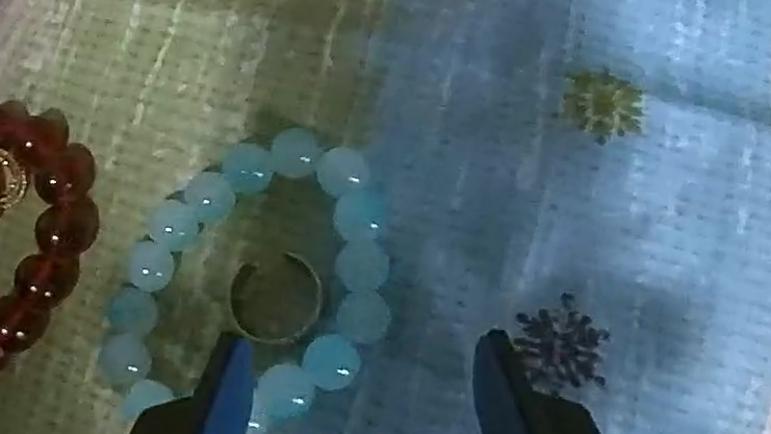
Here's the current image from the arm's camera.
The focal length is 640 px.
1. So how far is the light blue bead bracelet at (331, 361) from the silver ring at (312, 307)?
13 mm
